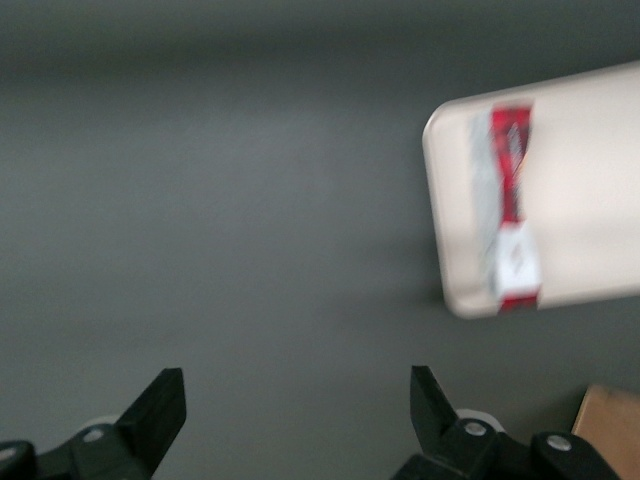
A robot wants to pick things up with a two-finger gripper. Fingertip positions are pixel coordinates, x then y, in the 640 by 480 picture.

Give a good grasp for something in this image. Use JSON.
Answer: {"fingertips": [[488, 177], [521, 173]]}

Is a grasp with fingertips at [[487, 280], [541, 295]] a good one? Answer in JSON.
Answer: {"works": true}

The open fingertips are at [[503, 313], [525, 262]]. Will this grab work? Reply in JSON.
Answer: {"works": false, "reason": "finger_hits_object"}

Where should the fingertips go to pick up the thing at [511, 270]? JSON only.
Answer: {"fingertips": [[484, 286], [550, 285]]}

